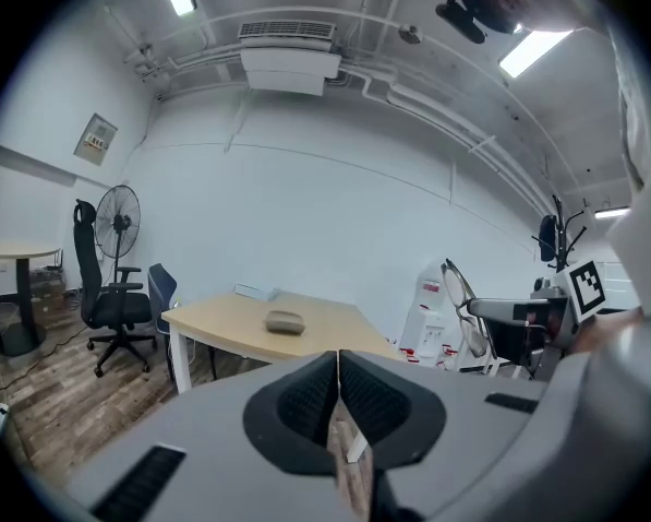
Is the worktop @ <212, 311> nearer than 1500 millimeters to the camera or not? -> Yes
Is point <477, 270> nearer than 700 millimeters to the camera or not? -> No
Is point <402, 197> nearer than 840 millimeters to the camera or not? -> No
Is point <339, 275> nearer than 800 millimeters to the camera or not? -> No
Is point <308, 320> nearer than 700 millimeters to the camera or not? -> No
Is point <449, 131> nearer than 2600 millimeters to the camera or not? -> Yes
